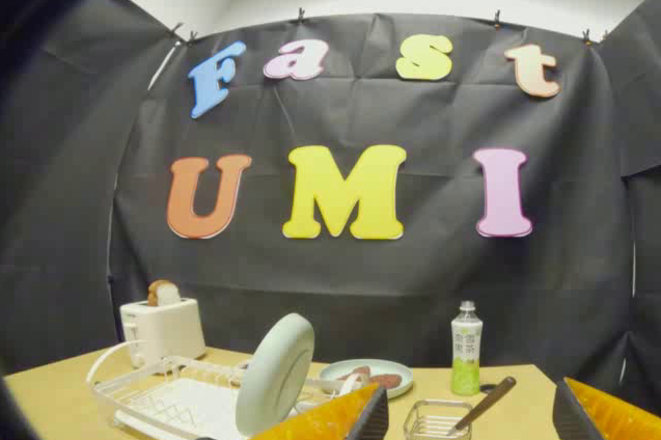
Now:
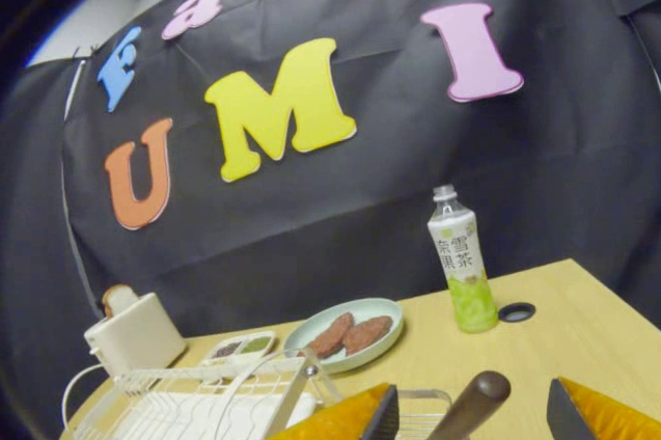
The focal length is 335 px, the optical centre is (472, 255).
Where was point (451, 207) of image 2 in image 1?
[470, 315]
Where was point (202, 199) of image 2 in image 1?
[257, 241]
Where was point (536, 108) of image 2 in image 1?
[536, 249]
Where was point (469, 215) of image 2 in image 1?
[479, 323]
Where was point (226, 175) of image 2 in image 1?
[287, 231]
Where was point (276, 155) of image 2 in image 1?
[334, 231]
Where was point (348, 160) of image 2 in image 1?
[388, 256]
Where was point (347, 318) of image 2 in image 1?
[365, 369]
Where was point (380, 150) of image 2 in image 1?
[415, 257]
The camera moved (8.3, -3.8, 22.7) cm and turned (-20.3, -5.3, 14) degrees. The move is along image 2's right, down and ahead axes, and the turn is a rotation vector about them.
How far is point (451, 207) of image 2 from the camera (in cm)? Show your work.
Match in image 1: (470, 315)
Lens distortion: too large to triangulate
Depth ≈ 41.1 cm
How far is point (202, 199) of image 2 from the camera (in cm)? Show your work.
Match in image 1: (257, 241)
Lens distortion: too large to triangulate
Depth ≈ 58.5 cm
